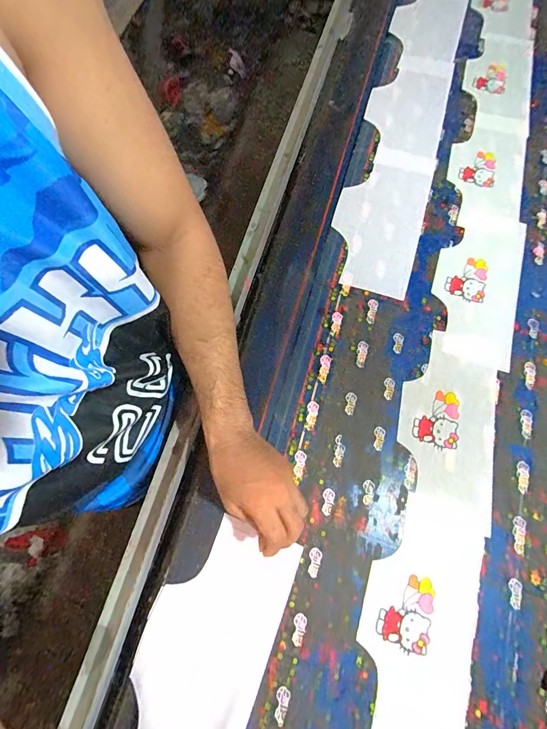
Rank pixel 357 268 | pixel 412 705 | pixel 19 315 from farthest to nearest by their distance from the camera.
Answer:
pixel 357 268, pixel 412 705, pixel 19 315

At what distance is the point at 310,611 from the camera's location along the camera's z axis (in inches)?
16.71

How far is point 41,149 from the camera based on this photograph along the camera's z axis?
6.23 inches

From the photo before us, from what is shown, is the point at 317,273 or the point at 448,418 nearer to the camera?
the point at 448,418

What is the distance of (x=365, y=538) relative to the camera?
449mm

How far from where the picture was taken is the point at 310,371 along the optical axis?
521 millimetres

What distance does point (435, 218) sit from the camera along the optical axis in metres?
0.610

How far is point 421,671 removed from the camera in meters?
0.406

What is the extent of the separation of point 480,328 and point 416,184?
0.973 feet

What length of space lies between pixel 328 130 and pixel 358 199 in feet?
0.781

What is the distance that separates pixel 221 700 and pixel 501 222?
82.9 cm

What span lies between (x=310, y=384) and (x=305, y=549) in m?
0.226

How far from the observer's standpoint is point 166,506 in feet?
1.510

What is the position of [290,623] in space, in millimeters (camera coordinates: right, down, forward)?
(21, 325, 421)

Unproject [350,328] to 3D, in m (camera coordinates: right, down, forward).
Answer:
(0.124, -0.058, 0.539)

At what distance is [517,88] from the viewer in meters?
0.701

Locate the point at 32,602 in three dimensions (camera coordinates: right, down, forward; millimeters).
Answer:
(-322, 318, 448)

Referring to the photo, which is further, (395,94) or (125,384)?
(395,94)

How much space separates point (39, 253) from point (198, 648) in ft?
1.525

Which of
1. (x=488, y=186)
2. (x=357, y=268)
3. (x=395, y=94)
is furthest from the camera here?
(x=395, y=94)

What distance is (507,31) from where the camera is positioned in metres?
0.820

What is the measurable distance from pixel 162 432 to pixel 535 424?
1.826ft

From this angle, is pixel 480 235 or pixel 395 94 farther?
pixel 395 94
